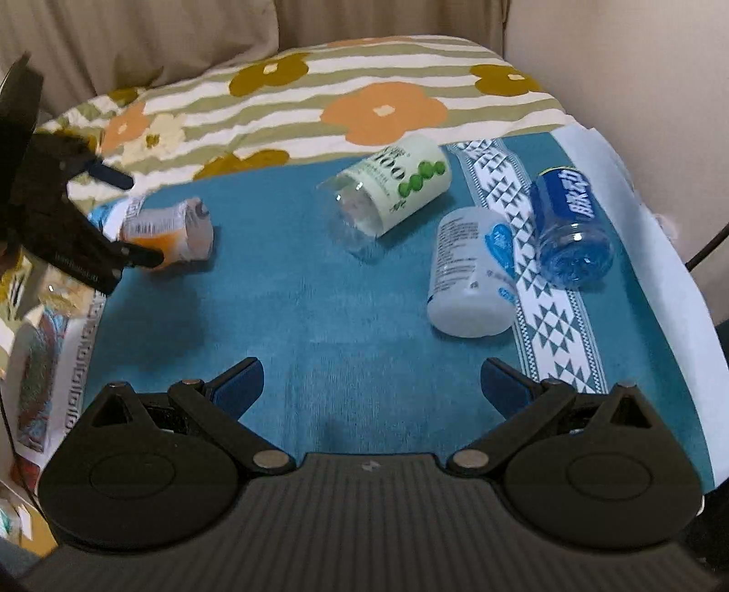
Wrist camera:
<question>If I'm looking through this camera, how far away is pixel (x=289, y=550)? Tell me briefly.</question>
<answer>Its depth is about 1.4 inches.</answer>
<question>If I'm looking through this camera, how far away is pixel (x=363, y=573)? Tell me briefly.</question>
<answer>Its depth is about 1.3 inches.</answer>
<question>If I'm looking through this camera, how far away is pixel (x=516, y=349)? Tell me briefly.</question>
<answer>Its depth is about 9.1 inches.</answer>
<question>If I'm looking through this camera, how far away is pixel (x=503, y=142)? Tell me briefly.</question>
<answer>Its depth is about 14.4 inches.</answer>
